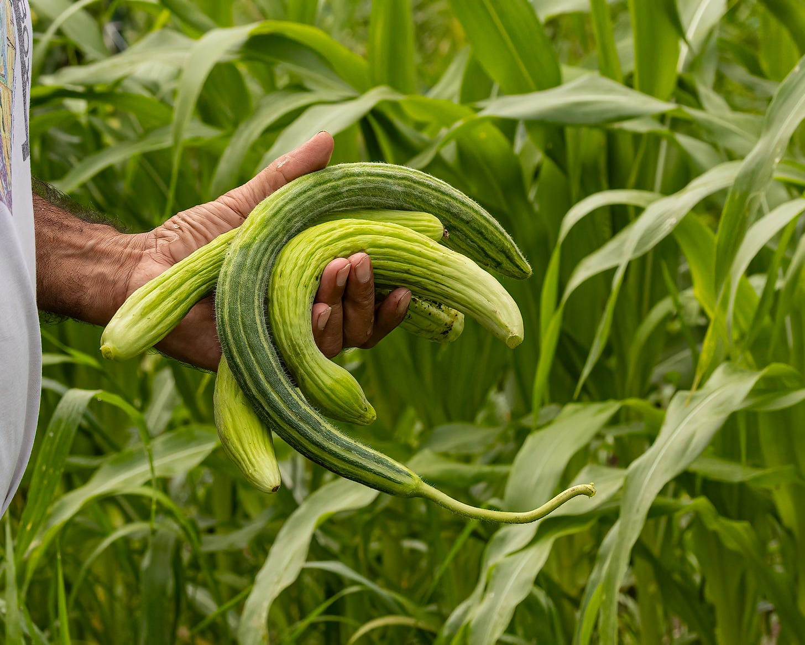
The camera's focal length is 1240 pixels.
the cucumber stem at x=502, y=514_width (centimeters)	0.7
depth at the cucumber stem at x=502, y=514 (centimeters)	76.2
